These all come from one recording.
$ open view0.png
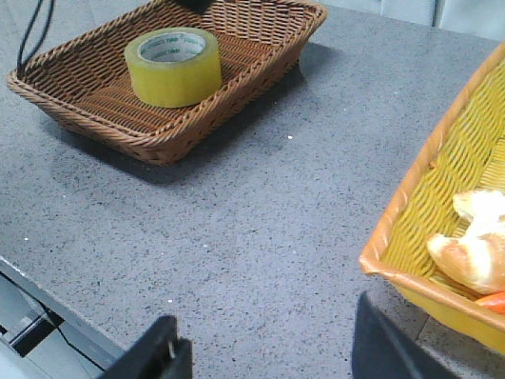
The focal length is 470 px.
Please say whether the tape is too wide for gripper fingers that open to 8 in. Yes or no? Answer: no
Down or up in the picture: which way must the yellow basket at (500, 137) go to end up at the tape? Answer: up
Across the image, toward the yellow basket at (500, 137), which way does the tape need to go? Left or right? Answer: right
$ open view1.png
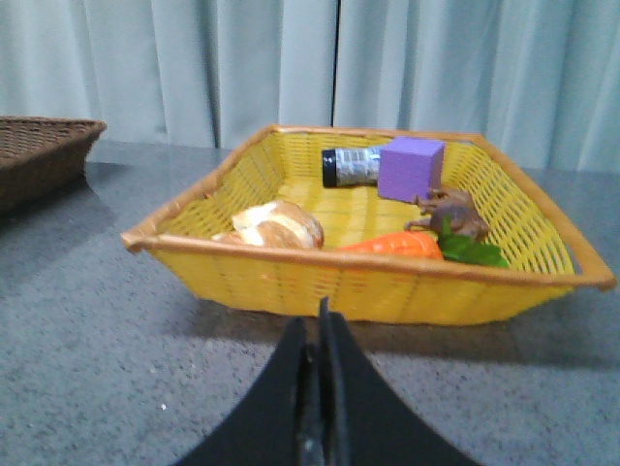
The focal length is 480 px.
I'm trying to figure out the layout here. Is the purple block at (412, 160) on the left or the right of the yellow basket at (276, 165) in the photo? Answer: right
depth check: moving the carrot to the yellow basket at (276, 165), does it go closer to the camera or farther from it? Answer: farther
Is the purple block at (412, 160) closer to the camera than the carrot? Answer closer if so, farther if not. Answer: farther
